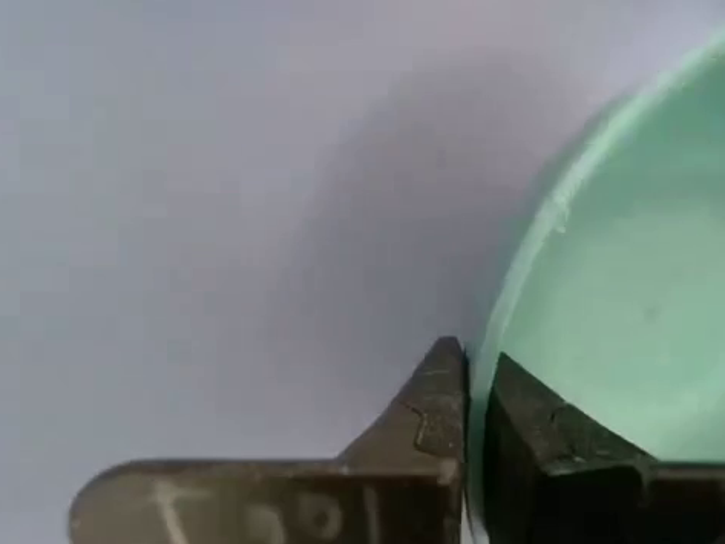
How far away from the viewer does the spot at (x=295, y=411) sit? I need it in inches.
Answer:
5.6 inches
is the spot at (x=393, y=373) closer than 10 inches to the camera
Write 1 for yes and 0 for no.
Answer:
1
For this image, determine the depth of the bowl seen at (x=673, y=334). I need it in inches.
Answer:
5.0 inches
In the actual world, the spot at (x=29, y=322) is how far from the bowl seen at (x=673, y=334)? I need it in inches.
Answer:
6.4 inches
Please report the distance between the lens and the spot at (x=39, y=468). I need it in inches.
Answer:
4.7 inches
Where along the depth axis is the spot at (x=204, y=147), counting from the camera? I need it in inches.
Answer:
5.4 inches
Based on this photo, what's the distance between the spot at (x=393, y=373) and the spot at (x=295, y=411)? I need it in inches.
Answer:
1.2 inches
